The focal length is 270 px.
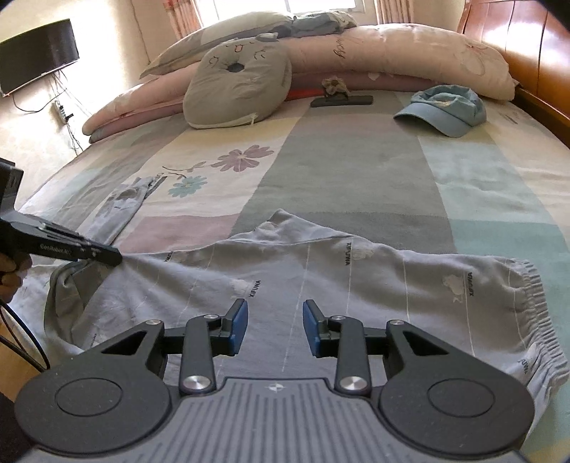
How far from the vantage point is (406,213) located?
0.26 meters

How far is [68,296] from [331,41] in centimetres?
86.0

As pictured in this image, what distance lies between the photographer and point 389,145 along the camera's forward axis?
386mm

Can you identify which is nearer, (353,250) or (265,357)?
(265,357)

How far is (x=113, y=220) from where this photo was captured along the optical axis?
0.39 meters

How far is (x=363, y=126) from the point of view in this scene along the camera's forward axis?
0.46 meters

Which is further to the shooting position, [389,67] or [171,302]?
[389,67]

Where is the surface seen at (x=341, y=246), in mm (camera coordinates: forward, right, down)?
(231, 57, 2)

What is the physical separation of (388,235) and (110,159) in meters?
0.84

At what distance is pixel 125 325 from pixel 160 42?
2942 mm

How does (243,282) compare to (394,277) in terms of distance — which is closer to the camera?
(394,277)

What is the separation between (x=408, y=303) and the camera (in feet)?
0.61

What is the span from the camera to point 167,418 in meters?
0.04

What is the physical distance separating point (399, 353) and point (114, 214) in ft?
1.57

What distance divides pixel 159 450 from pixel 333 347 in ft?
0.23

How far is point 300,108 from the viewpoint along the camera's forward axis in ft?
2.03

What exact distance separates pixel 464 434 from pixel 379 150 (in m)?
0.41

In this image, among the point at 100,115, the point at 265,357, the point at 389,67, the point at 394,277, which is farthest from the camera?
the point at 100,115

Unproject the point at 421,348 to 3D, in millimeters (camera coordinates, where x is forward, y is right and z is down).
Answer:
(71, 46, 33)

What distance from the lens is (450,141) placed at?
375mm

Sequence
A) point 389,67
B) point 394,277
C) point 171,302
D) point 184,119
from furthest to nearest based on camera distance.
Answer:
1. point 184,119
2. point 389,67
3. point 171,302
4. point 394,277

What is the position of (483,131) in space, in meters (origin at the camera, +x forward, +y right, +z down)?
(0.389, 0.433, -0.238)

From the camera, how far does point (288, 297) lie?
0.21 metres
